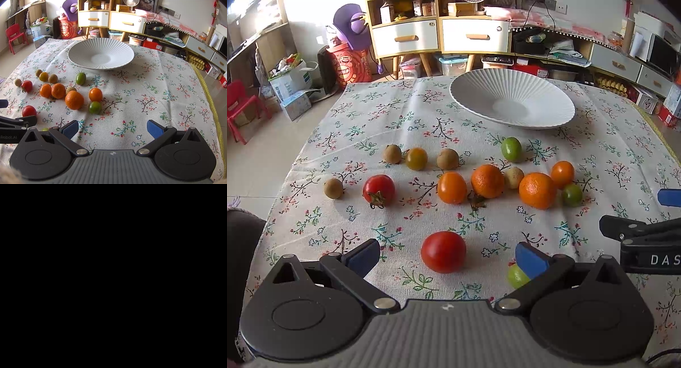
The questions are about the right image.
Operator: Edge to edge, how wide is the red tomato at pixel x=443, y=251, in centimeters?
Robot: 3.9
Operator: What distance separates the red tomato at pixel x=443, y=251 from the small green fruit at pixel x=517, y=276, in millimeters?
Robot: 65
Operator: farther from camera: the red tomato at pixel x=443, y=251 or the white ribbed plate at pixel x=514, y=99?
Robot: white ribbed plate
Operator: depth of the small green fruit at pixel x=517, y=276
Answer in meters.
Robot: 0.160
